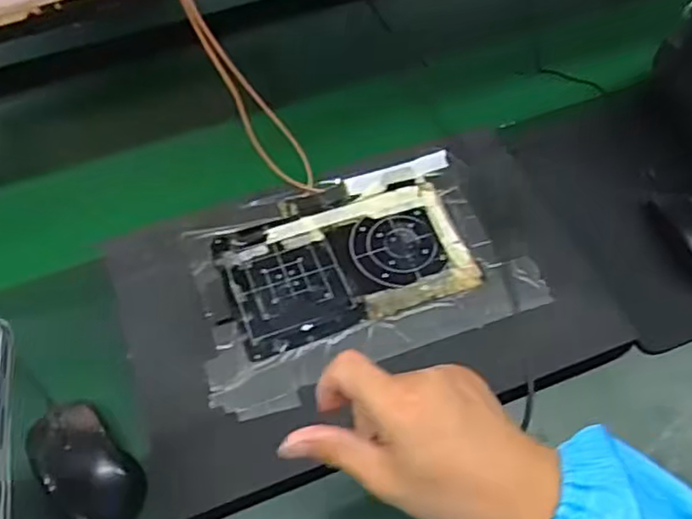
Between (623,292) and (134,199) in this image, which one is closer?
(623,292)

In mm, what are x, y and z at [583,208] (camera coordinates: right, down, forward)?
(220, -47, 611)

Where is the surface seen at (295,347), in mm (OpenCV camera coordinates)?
(-41, 71, 531)

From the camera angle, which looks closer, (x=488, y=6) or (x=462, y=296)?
(x=462, y=296)

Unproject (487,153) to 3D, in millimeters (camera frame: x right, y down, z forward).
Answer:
(135, -101, 630)

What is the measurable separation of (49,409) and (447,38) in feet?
1.870

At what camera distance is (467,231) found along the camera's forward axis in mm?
591

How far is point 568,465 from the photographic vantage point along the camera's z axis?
1.179ft

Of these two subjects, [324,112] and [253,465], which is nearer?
[253,465]

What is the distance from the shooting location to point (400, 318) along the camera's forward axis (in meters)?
0.544

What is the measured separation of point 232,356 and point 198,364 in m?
0.027

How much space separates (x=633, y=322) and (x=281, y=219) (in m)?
0.315

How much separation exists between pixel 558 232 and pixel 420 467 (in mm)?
324

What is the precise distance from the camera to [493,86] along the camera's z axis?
0.713m

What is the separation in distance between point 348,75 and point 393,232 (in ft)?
0.922

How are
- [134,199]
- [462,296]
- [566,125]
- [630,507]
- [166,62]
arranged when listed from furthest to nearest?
[166,62] > [134,199] > [566,125] > [462,296] > [630,507]

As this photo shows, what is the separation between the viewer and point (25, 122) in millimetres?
796

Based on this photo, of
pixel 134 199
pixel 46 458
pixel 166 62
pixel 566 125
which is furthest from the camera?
pixel 166 62

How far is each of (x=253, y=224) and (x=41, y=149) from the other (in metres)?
0.372

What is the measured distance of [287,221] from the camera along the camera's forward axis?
23.54 inches

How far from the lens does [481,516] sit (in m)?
0.341

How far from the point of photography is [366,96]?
0.767 m

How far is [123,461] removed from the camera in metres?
0.493
